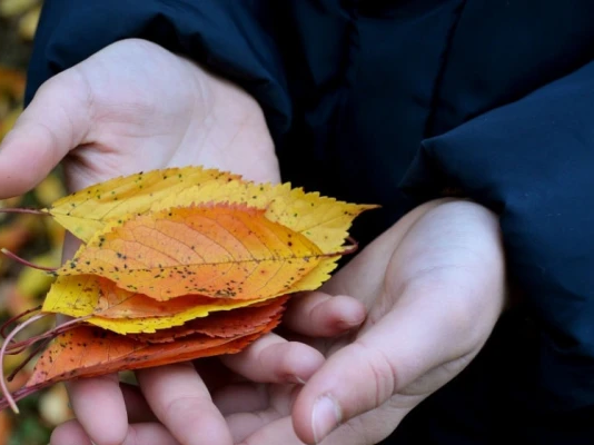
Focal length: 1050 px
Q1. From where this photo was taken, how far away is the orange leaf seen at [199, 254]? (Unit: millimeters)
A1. Around 313 mm.

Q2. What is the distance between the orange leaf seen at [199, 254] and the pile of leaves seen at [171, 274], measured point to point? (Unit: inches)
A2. It comes to 0.5 in.

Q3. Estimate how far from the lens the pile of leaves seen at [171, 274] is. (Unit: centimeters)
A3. It's about 30.7 cm away.

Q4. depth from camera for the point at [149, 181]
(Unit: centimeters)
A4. Approximately 33.0 cm.

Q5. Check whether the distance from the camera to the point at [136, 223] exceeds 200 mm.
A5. yes

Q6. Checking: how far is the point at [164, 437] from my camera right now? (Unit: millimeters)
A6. 302 mm.

